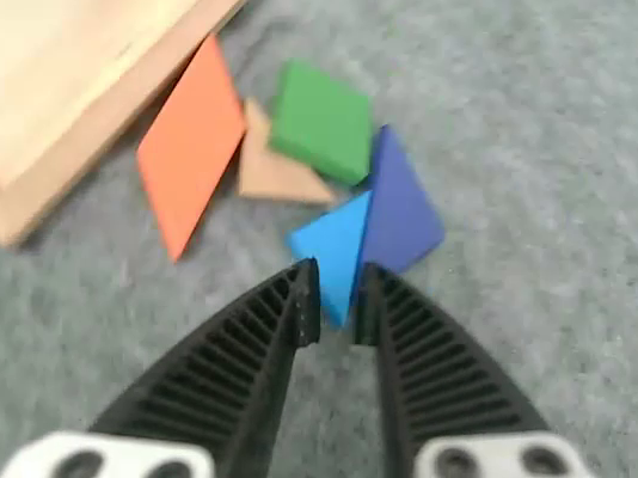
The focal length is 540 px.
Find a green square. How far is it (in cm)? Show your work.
Position in the image: (321, 124)
Edge pixels: (273, 99), (371, 148)
Size in the image = sqrt((371 - 273)^2 + (148 - 99)^2) = 110 px
True size ≈ 3.8 cm
Distance = focal length * true size / size in the image = 540 * 3.8 / 110 = 18.7 cm
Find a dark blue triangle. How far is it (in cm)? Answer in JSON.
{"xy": [397, 209], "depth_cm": 19.2}
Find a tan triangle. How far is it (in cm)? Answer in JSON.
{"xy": [274, 172], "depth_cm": 17.7}
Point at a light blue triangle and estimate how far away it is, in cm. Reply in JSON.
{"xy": [333, 243], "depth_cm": 17.8}
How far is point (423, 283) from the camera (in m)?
0.20
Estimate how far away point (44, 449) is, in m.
0.07
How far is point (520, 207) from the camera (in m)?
0.23
